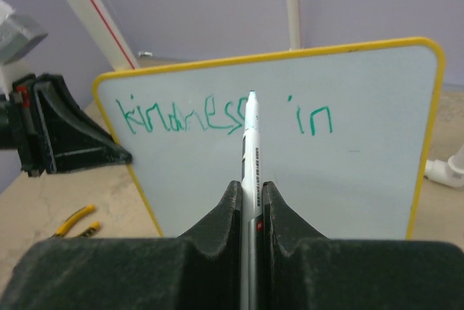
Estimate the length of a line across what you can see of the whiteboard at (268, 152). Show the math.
Real span: about 34.3 cm
Edge pixels: (128, 168), (429, 135)
Span in pixels = sqrt((429 - 128)^2 + (168 - 135)^2) = 303 px
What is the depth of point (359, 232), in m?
0.340
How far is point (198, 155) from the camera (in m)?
0.331
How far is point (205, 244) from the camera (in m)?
0.075
